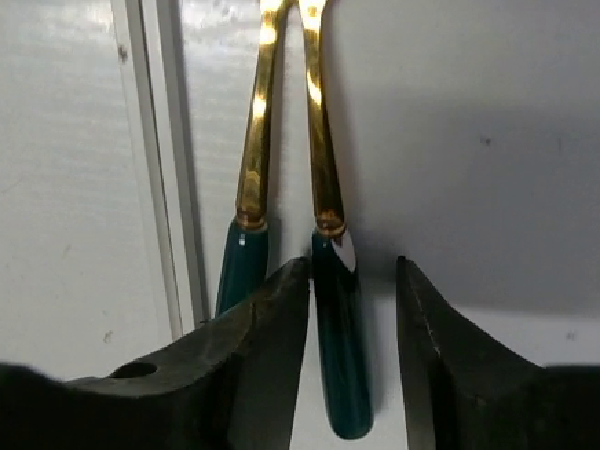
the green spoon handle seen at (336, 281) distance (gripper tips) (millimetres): 5
